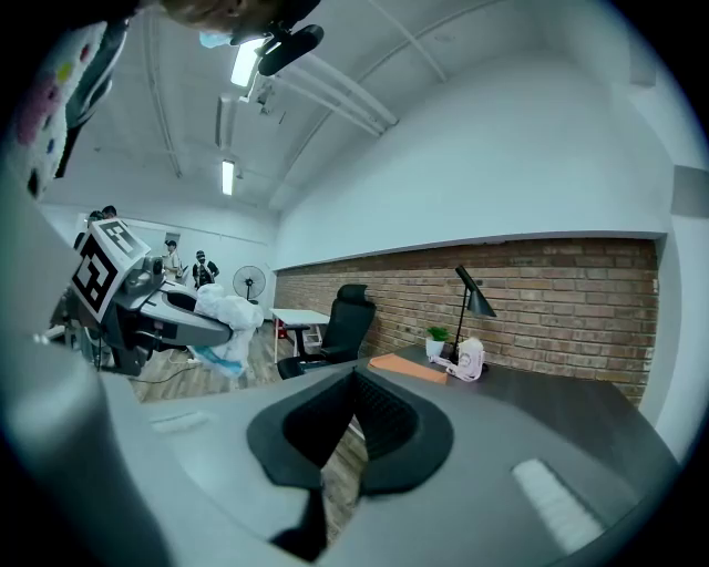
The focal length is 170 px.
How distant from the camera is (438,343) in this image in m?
0.858

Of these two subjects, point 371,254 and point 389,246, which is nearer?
point 389,246

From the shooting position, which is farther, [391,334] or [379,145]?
[379,145]

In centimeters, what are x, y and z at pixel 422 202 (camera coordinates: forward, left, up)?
(105.6, -48.3, 56.9)

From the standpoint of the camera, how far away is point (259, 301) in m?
4.183

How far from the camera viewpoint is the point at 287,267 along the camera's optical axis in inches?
127.50

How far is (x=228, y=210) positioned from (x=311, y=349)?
4.357 metres

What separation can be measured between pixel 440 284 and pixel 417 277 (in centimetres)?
19.0

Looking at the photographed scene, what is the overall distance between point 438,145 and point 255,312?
4.963ft

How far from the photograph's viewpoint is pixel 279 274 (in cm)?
414.8

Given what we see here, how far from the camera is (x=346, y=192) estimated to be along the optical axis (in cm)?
184.3

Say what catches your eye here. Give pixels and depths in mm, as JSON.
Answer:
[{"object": "black lamp", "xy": [473, 294], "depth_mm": 747}, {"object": "small plant", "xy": [438, 337], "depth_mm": 874}]

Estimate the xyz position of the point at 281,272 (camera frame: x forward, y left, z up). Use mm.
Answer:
(4008, 1780, 267)

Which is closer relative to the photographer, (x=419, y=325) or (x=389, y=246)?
(x=419, y=325)

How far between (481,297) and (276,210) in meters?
5.175

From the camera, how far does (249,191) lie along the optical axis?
11.341 feet

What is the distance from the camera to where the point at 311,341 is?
5.606ft

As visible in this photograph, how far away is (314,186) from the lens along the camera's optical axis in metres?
2.708
